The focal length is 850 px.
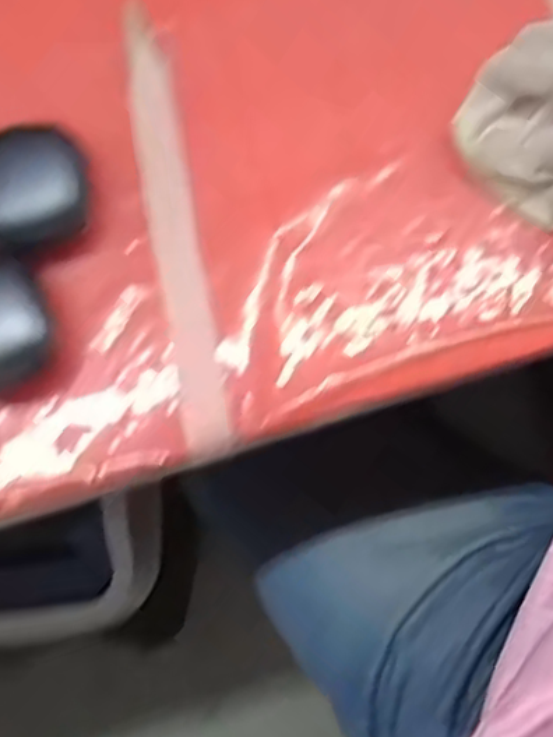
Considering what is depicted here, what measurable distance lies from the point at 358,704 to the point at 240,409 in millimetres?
237

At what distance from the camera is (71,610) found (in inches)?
30.89

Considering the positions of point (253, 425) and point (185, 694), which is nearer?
point (253, 425)

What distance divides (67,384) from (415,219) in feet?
0.546

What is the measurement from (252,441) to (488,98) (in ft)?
0.598

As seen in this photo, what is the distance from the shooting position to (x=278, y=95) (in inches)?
15.49

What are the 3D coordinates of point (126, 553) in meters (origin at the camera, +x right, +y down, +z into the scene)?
(-0.125, 0.154, 0.741)

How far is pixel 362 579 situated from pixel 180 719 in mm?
661

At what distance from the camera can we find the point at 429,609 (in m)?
0.489

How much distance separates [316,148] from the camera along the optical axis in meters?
0.386

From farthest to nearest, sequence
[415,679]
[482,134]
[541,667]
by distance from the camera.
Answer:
[415,679] > [482,134] > [541,667]

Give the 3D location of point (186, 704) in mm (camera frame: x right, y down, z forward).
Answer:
(-107, 405, 1081)

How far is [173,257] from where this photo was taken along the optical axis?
375 mm

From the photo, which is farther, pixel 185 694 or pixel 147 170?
pixel 185 694

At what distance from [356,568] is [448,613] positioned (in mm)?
61

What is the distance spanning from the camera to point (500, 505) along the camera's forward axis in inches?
20.87

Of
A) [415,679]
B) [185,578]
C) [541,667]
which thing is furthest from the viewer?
[185,578]

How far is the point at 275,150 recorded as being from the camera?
15.29 inches

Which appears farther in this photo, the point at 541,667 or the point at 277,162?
the point at 277,162

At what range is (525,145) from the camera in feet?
1.156

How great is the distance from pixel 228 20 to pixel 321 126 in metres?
0.072

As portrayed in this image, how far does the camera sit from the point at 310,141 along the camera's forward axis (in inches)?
15.26

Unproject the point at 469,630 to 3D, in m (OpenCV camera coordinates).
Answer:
(0.106, 0.142, 0.469)
